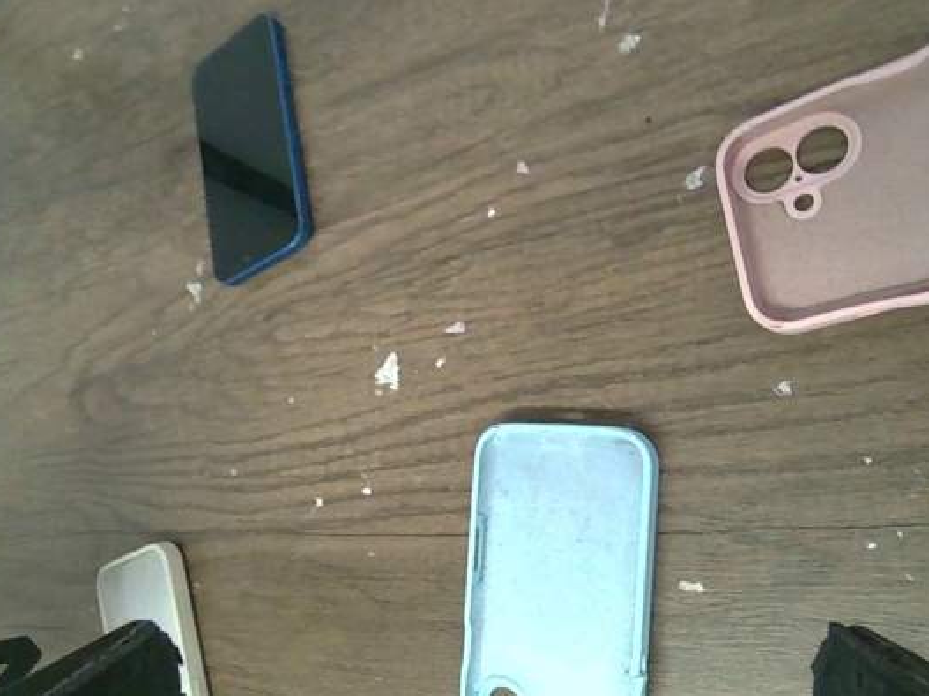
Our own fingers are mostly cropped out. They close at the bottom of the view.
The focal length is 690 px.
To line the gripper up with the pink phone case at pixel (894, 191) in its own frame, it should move 12.8cm to the right and 4.5cm up.
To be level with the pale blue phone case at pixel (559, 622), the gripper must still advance 14.1cm.
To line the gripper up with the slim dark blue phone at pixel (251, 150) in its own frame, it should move 13.7cm to the left and 4.6cm up.
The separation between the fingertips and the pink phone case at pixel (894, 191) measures 21.0cm.
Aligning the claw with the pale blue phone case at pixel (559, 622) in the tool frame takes 2.6cm to the right and 11.7cm down.
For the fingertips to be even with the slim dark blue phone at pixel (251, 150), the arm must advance 33.7cm.
